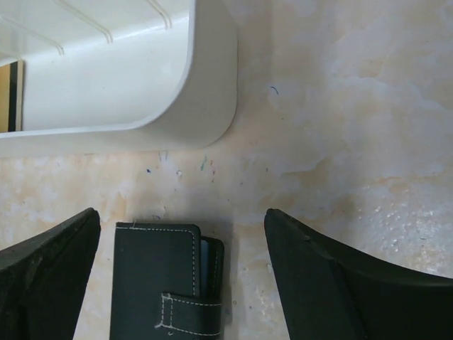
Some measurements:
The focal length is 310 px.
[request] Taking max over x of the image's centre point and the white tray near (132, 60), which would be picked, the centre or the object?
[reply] the centre
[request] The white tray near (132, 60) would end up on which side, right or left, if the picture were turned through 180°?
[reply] right
